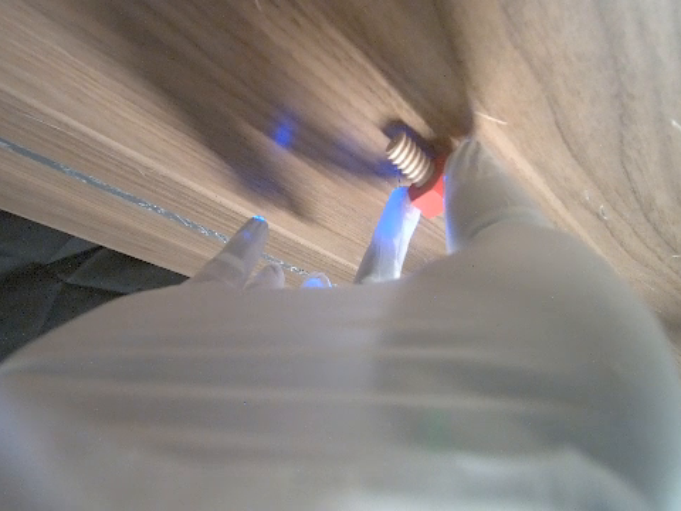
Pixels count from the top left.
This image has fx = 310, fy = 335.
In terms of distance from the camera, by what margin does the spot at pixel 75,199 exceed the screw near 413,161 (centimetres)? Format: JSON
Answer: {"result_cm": 15.4}
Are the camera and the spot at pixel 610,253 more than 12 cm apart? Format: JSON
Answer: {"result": true}
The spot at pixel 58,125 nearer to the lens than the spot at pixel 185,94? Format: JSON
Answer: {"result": false}
